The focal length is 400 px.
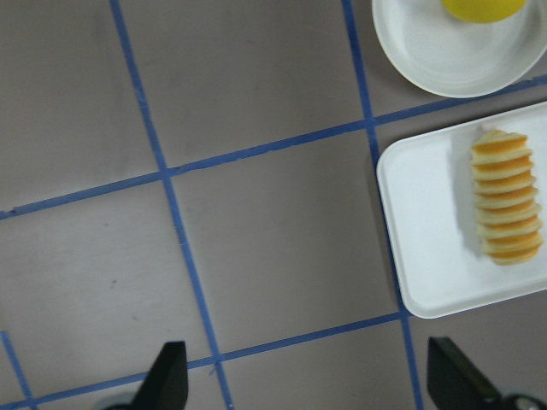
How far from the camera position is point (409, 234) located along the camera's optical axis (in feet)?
1.551

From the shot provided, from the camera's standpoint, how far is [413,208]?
467mm

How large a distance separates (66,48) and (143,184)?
0.541 ft

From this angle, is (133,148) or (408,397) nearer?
(133,148)

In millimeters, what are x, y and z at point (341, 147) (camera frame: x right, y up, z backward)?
(75, 66, -453)

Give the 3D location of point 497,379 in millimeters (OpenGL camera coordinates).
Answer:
(289, -228, -516)

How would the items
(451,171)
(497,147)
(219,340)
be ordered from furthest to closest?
(219,340) > (451,171) > (497,147)

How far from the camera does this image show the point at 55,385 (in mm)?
502

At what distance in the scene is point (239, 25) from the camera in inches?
16.75

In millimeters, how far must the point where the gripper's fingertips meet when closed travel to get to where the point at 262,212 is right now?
310

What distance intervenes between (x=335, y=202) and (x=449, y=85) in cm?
17.7

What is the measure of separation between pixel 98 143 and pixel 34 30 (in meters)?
0.134

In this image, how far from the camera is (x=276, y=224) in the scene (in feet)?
1.537

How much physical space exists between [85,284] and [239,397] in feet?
0.786

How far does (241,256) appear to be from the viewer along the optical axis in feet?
1.559

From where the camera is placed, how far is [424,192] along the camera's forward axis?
0.464 m

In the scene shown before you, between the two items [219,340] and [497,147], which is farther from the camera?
[219,340]

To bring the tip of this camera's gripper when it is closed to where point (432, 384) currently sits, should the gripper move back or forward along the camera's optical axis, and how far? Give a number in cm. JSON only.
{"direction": "back", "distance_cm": 1.9}

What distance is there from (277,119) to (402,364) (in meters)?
0.346

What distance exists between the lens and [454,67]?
43.4cm

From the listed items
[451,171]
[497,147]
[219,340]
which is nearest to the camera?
[497,147]

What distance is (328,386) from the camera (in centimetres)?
51.2

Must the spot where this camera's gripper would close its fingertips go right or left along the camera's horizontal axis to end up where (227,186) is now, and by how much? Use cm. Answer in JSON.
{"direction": "left", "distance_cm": 6.7}

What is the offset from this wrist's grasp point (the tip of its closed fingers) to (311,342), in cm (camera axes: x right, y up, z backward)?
(3.4, -11.6, -33.9)

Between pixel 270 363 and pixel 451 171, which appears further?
pixel 270 363

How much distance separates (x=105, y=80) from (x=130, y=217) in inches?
6.05

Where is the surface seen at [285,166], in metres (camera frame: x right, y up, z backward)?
(0.012, 0.044, -0.456)
